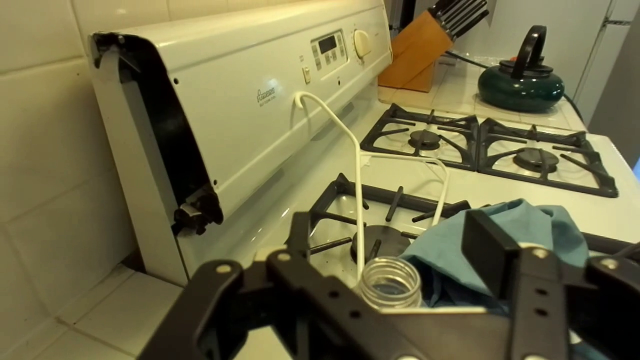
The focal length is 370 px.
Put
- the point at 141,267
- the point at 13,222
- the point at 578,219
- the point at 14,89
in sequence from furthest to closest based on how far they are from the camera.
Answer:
the point at 578,219
the point at 141,267
the point at 13,222
the point at 14,89

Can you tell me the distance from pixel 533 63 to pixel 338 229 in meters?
0.884

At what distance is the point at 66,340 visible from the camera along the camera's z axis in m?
0.351

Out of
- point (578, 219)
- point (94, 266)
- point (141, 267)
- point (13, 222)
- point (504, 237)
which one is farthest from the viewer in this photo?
point (578, 219)

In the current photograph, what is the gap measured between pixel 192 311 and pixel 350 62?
64.1cm

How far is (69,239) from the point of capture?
36.6 cm

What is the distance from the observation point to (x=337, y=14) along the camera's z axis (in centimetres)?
62.6

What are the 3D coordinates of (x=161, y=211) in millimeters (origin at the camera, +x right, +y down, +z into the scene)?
(-161, 29, 368)

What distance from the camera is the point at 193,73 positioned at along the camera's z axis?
1.038 feet

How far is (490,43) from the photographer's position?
159.3 cm

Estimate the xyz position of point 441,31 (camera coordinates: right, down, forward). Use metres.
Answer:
(0.341, -0.436, 1.055)

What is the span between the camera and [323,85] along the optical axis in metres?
0.565

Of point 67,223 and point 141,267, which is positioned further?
point 141,267

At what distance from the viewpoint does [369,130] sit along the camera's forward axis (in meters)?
0.870

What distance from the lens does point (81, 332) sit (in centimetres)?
35.9

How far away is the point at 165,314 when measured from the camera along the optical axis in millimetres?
380

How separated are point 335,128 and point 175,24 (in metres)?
0.491

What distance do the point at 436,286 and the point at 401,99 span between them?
2.704 feet

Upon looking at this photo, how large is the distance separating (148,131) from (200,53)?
0.085 metres

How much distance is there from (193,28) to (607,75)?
6.115ft

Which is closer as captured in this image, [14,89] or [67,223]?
[14,89]

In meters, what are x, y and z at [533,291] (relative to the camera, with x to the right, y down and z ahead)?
(0.054, 0.028, 0.093)

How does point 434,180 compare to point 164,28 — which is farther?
point 434,180
